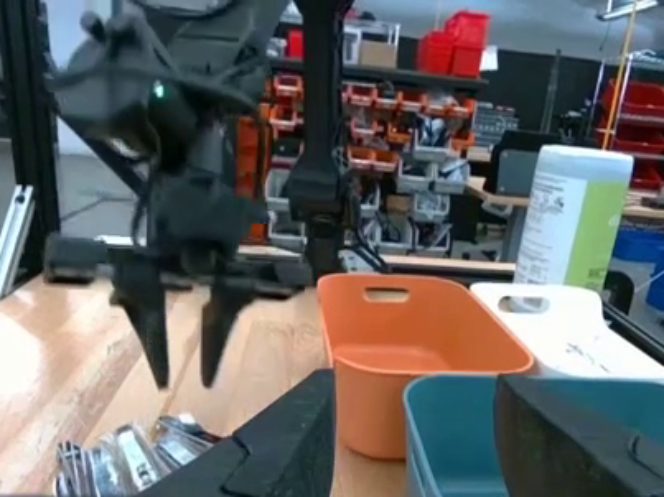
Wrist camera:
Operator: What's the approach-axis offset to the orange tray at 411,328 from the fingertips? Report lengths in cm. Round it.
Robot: Looks like 41cm.
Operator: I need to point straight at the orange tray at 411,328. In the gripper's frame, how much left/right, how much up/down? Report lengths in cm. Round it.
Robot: You'd move 4cm to the right and 17cm down.
